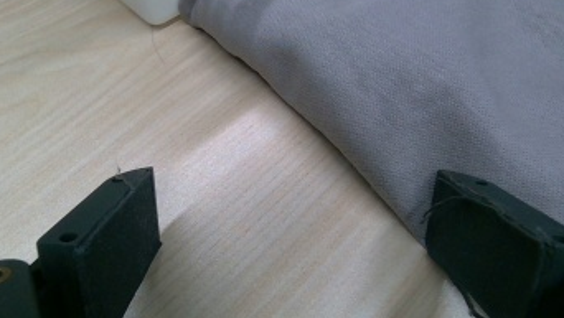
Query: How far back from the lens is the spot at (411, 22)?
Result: 128 millimeters
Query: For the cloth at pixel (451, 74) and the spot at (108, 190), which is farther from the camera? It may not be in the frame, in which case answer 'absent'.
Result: the cloth at pixel (451, 74)
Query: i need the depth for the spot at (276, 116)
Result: 126 millimeters
